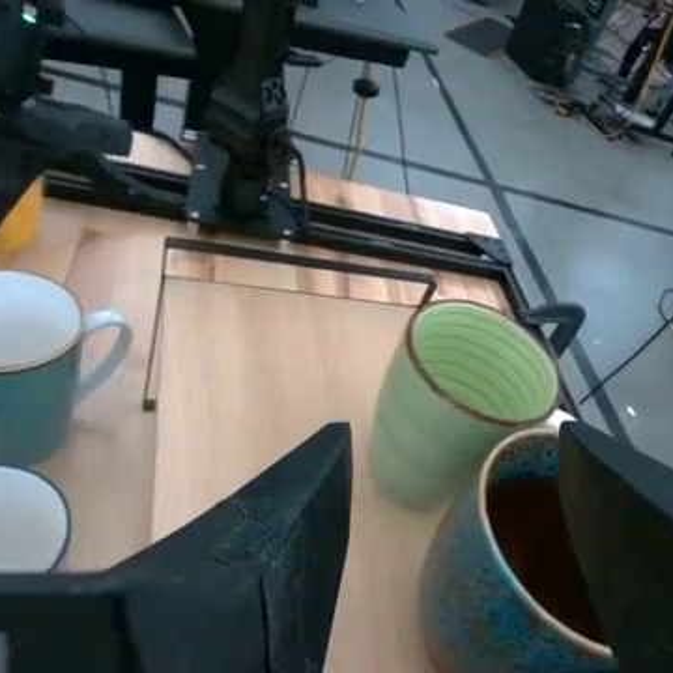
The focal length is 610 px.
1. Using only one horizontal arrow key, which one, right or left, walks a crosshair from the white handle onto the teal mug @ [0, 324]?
left
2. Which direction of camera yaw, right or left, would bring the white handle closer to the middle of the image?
left
